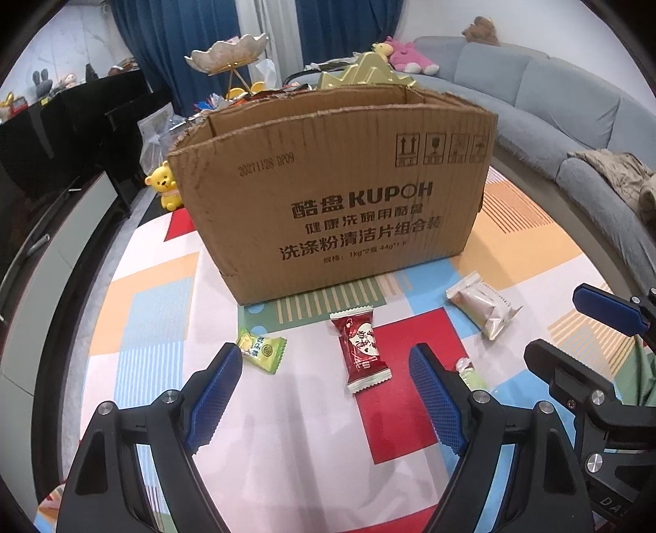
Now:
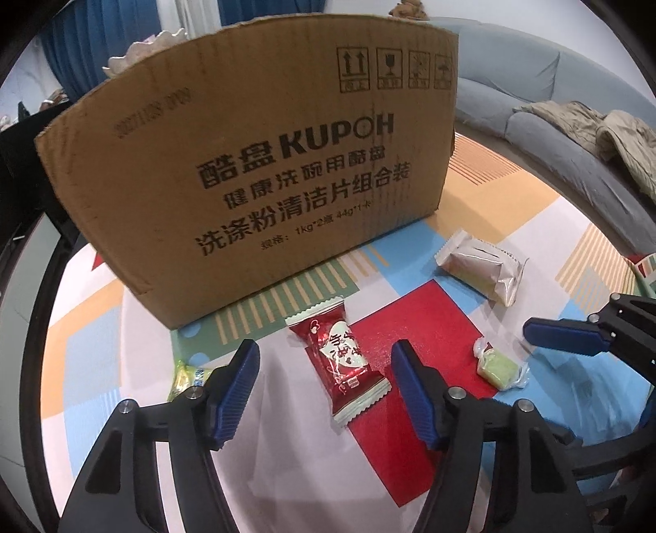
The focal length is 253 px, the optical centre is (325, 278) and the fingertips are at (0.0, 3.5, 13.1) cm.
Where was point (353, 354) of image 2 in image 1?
[370, 346]
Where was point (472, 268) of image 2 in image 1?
[472, 305]
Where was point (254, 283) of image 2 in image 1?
[311, 284]
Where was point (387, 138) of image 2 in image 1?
[425, 199]
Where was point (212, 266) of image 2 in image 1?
[286, 267]
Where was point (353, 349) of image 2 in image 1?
[371, 343]
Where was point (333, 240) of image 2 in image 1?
[374, 264]
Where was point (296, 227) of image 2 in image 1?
[350, 252]
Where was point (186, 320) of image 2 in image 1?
[255, 301]
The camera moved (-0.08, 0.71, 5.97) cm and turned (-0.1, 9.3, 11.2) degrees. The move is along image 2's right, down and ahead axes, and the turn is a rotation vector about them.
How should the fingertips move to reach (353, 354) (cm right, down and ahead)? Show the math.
In image 1: (370, 346)
Lens distortion: small
Without the rotation = (370, 346) rotated by (0.1, -9.3, -11.2) degrees = (341, 338)
Disparity in y = 338 - 354 = -16 px
Pixels from centre = 338 - 278 = 60 px
Depth = (focal length · move down - pixels from centre · move ahead) / disparity = (253 · 0.71 - 60 · 5.97) / (-16) = (179.63 - 358.2) / (-16) = -178.57 / (-16) = 11.2 cm
Right of the camera ≈ 1.3 cm
Down from the camera ≈ 3.5 cm
From the fingertips = (right, down, depth) - fingertips = (1.3, 3.5, 11.2) - (0.0, 3.5, 13.1) = (1.3, 0.0, -1.9) cm
Between the fingers? yes
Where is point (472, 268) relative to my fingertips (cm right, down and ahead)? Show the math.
In image 1: (472, 305)
Lens distortion: too large to triangulate
Estimated depth ≈ 14.1 cm
Right of the camera ≈ 9.4 cm
Down from the camera ≈ -0.6 cm
From the fingertips = (right, down, depth) - fingertips = (9.4, -0.6, 14.1) - (0.0, 3.5, 13.1) = (9.4, -4.1, 1.0) cm
Between the fingers? no
